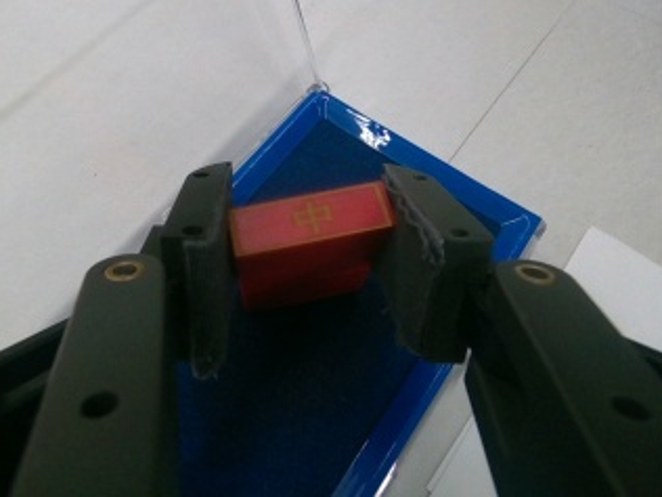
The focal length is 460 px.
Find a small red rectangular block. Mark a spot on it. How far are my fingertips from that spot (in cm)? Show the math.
Where the fingertips would meet: at (294, 225), depth ≈ 10.8 cm
Small red rectangular block: at (306, 233), depth ≈ 9.7 cm
Forward = object depth - fingertip depth = 9.7 - 10.8 = -1.1 cm
Right of the fingertips ≈ 0.2 cm
Down from the fingertips ≈ 0.2 cm
Total distance = √(forward² + right² + down²) = √((-1.1)² + 0.2² + 0.2²) = 1.1 cm
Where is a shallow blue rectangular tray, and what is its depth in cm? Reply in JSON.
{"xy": [503, 217], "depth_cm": 13.6}
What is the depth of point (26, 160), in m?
0.163
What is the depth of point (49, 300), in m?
0.142
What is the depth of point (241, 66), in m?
0.181
